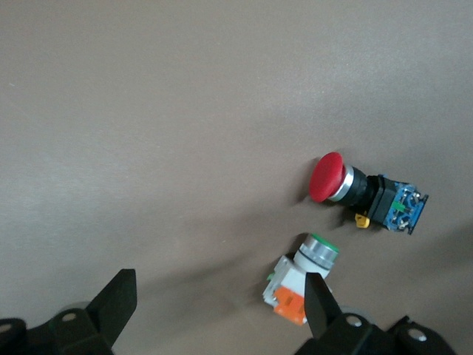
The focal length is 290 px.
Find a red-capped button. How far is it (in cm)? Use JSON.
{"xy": [327, 177], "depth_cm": 19.7}
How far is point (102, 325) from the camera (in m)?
0.115
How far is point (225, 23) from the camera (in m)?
0.215
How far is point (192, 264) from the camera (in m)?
0.230
